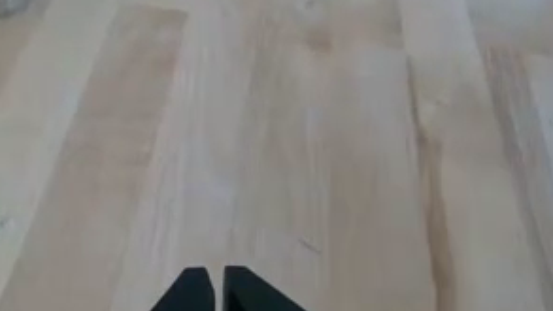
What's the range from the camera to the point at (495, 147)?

Approximately 35.7 centimeters.

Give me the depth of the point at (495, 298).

Approximately 28.8 centimeters.

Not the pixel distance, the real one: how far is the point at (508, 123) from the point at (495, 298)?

Approximately 12.1 centimeters.

